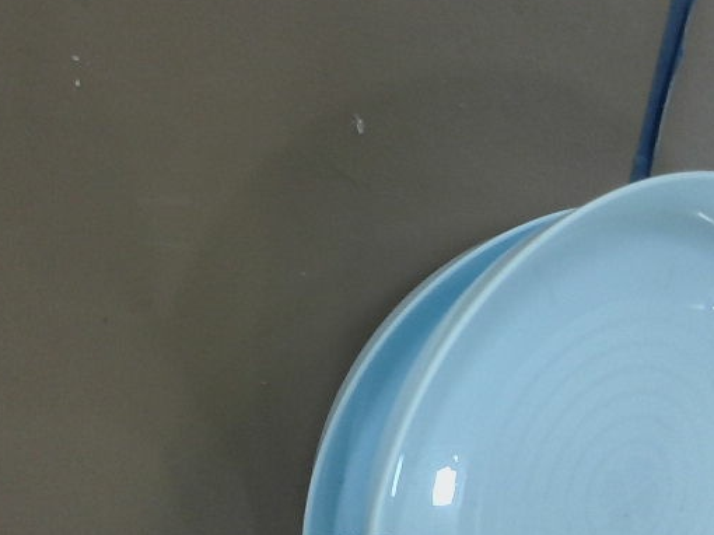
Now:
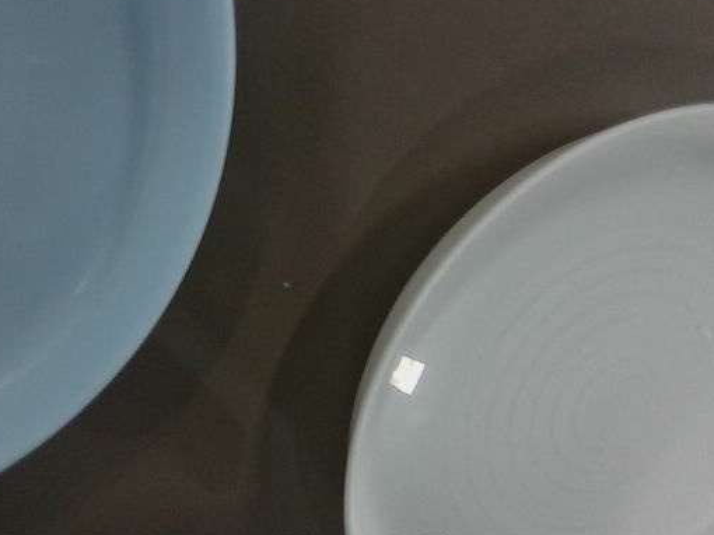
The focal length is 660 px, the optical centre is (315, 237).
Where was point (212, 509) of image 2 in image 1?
out of view
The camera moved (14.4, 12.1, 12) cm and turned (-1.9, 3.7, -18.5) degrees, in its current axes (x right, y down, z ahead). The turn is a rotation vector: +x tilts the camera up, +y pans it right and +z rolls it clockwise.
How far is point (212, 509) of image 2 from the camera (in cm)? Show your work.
In image 1: out of view, so can't triangulate
Estimated depth: about 16.9 cm
